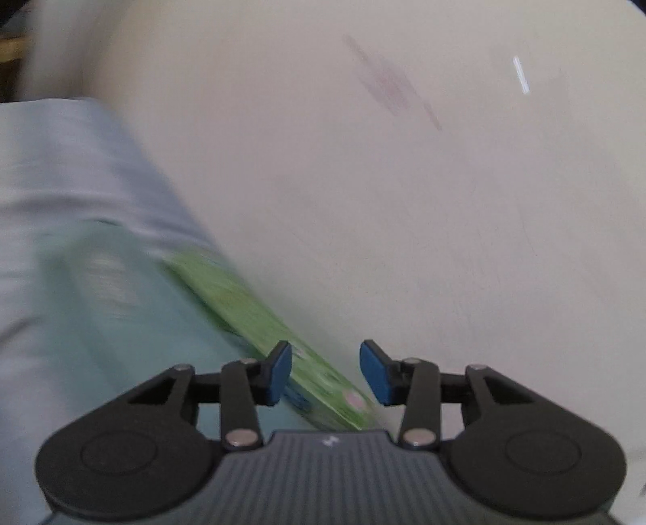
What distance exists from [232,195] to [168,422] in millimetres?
234

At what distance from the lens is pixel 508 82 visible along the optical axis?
13.7cm

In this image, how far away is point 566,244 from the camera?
155mm

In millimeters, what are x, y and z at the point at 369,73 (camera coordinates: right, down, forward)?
(28, -146, 174)

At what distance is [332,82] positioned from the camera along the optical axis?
7.37 inches

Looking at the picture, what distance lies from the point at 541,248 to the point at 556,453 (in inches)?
6.53

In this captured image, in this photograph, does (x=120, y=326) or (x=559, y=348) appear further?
(x=559, y=348)

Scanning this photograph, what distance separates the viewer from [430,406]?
69 mm

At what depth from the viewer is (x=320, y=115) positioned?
20.0 centimetres

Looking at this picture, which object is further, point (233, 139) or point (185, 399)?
point (233, 139)

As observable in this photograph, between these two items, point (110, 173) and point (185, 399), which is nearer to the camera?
point (185, 399)

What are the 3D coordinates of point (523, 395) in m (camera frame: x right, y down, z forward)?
(0.056, 0.033, 0.069)

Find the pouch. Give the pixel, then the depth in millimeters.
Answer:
(120, 306), 143 millimeters

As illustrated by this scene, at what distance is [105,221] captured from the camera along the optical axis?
16.4cm

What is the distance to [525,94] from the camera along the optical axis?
135 mm

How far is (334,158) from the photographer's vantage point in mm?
207

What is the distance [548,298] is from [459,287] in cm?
6.8

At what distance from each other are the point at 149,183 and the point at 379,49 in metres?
0.253
